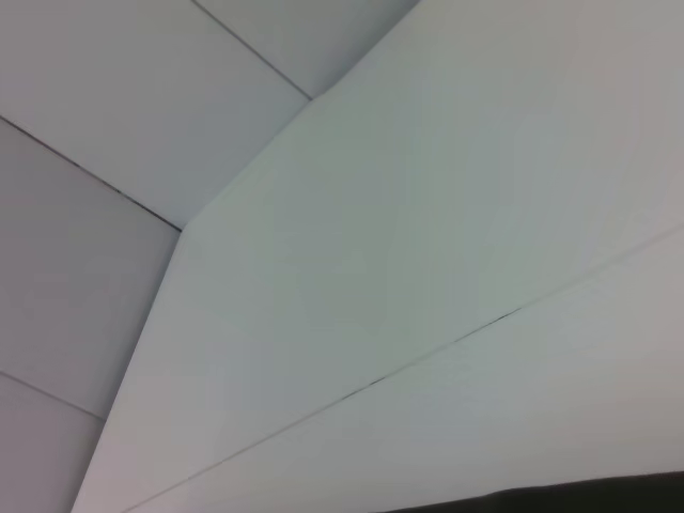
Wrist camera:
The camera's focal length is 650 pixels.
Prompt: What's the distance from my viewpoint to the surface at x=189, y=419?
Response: 724 millimeters

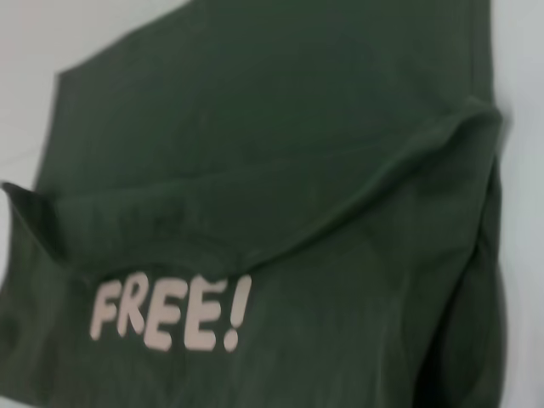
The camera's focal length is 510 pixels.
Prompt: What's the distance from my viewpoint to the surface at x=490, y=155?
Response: 282 millimeters

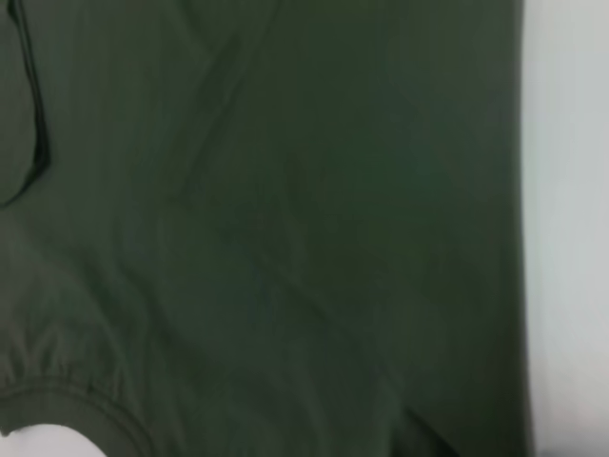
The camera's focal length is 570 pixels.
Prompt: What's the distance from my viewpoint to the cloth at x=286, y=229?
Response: 255 millimeters

